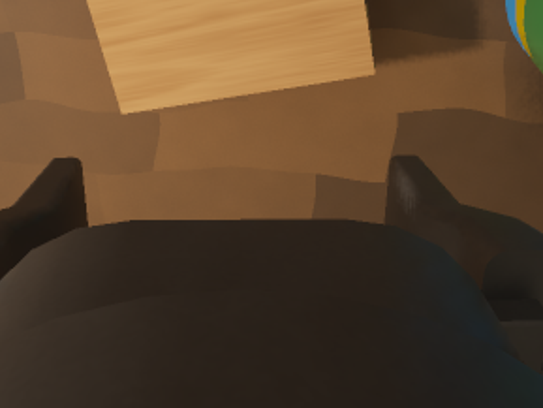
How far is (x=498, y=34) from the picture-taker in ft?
0.70

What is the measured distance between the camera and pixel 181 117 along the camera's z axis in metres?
0.24

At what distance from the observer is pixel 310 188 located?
25.2 cm

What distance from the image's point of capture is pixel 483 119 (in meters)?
0.23

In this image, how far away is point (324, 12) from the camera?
185 mm

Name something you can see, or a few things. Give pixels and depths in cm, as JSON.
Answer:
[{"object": "block", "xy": [235, 21], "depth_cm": 18.9}]

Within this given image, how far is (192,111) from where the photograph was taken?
0.793ft
